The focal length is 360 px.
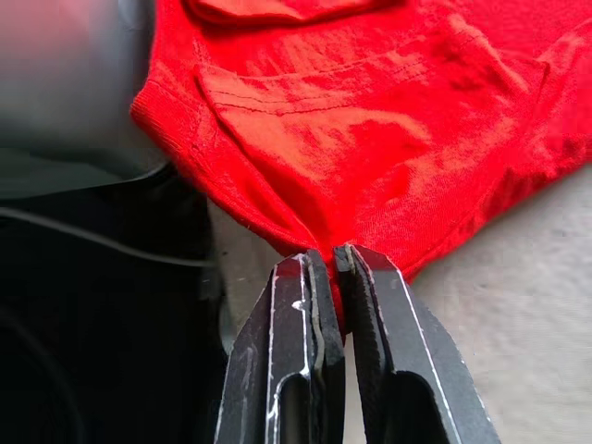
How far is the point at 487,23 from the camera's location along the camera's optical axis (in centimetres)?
17.0

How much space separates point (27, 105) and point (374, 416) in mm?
137

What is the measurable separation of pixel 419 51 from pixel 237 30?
8.6cm

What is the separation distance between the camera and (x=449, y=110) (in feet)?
0.492

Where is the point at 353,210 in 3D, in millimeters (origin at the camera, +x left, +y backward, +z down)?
(-19, -120, -4)

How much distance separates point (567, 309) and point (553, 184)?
4.7cm

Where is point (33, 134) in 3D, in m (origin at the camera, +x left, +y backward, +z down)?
(0.090, -0.123, -0.030)

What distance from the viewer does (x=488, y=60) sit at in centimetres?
15.6

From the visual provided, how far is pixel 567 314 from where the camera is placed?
0.428 ft

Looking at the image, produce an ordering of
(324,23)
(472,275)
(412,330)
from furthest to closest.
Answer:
(324,23)
(472,275)
(412,330)

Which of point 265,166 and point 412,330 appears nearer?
point 412,330

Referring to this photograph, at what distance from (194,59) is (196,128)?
43 mm

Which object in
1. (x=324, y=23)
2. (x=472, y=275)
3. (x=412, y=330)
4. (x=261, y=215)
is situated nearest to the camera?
(x=412, y=330)

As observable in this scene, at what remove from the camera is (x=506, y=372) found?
0.426 feet

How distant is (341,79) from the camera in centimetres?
16.1

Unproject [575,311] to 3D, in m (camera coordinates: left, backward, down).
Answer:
(-0.102, -0.130, 0.032)

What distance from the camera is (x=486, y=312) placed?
0.136 m

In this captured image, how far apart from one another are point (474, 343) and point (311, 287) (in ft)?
0.300

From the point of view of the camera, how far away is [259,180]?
0.117m

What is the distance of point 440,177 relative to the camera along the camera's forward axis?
0.416 ft

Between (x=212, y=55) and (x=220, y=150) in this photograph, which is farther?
(x=212, y=55)

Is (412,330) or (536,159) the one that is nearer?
(412,330)

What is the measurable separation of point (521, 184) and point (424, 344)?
0.317 ft
